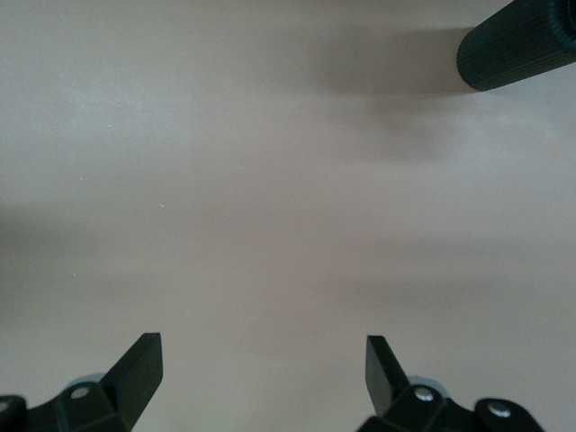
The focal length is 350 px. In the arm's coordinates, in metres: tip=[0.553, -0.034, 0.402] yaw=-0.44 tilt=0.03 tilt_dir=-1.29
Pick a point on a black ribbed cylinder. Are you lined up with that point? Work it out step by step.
Black ribbed cylinder: pixel (517, 45)
Going straight down, the gripper lands at: (276, 220)
Offset right in the image ~ 0.274 m
Offset up in the image ~ 0.217 m
Image right, in the arm's axes = (cos(yaw), sin(yaw)) = (cos(-0.44), sin(-0.44)) = (0.905, -0.426)
Image up, in the arm's axes = (-sin(yaw), cos(yaw)) = (0.426, 0.905)
Move = offset right * image right + offset up * image up = 0.274 * (0.905, -0.426) + 0.217 * (0.426, 0.905) = (0.340, 0.080) m
Goal = tip + move = (0.553, -0.034) + (0.340, 0.080) = (0.893, 0.046) m
Distance to move = sqrt(0.340**2 + 0.080**2) = 0.349 m
Lined up (within 0.02 m)? 0.349 >= 0.02, so no
